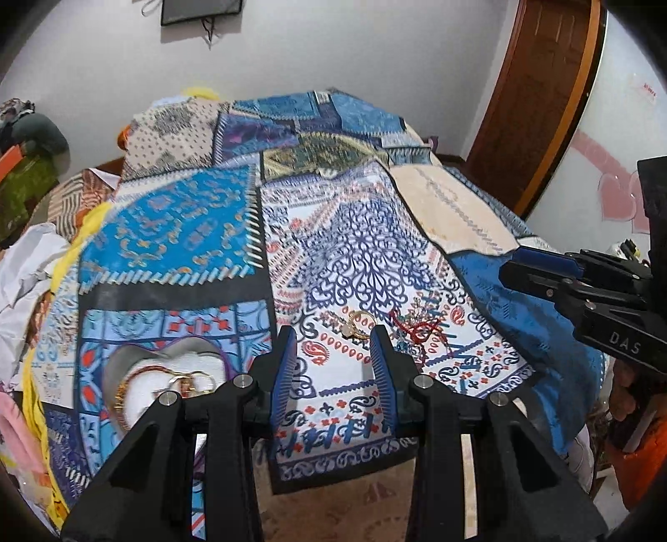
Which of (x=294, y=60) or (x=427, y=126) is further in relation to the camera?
(x=427, y=126)

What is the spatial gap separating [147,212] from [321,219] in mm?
212

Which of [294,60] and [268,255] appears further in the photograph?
[294,60]

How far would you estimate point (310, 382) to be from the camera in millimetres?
136

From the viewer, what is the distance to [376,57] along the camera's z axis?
1.13 m

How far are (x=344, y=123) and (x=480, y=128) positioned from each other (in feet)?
5.93

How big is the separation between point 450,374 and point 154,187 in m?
0.55

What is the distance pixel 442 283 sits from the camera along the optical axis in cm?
19.6

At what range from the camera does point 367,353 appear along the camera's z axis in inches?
6.02

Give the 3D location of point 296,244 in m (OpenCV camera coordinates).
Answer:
(-0.037, -0.025, 0.253)

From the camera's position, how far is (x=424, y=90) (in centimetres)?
139.4

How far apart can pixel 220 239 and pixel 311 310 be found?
0.14 meters

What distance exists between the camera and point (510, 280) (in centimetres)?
13.6

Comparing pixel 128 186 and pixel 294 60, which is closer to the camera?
pixel 128 186

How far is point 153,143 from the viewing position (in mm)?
398

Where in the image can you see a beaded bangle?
(125,386)

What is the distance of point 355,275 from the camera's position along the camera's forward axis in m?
0.19

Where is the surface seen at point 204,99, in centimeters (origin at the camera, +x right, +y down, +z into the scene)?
(-36.6, -47.7, 53.8)
